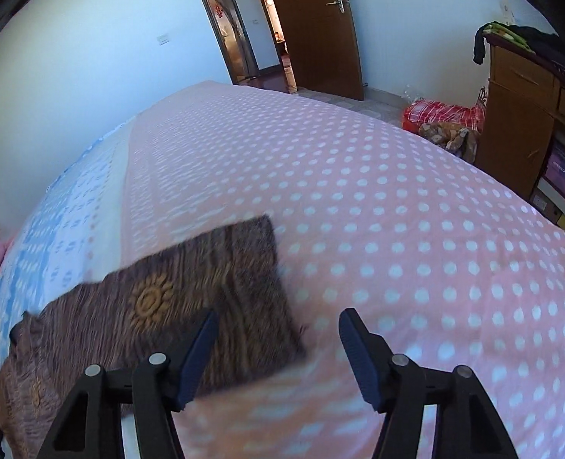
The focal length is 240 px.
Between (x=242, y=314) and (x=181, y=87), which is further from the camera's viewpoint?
(x=181, y=87)

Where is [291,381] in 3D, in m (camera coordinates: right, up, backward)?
(0.006, -0.095, -0.127)

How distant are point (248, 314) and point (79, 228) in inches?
16.25

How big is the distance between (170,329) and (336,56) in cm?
228.8

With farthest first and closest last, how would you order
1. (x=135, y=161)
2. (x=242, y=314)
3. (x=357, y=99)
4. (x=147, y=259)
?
(x=357, y=99) → (x=135, y=161) → (x=147, y=259) → (x=242, y=314)

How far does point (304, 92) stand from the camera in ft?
7.197

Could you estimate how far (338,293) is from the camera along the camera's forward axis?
16.0 centimetres

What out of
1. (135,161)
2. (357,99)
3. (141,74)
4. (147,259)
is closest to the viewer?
(147,259)

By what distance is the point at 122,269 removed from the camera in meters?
0.229

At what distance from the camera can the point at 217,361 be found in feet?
0.475

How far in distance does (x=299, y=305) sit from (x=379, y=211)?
0.360 ft

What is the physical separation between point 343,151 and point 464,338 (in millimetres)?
238

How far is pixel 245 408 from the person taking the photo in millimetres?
120

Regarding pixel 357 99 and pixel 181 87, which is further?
pixel 357 99

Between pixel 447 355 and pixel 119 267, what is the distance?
337 millimetres

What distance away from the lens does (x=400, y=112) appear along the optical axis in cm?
156.2

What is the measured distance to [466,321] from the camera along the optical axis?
11.7cm

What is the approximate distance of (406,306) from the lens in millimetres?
140

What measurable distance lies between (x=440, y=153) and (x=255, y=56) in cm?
384.7

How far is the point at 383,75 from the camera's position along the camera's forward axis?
4.829 ft

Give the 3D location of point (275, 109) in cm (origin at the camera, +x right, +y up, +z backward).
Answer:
(-1.2, 23.7, -42.2)

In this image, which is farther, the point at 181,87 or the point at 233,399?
the point at 181,87

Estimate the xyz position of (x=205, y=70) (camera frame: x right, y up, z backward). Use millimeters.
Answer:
(-647, 1408, -1643)
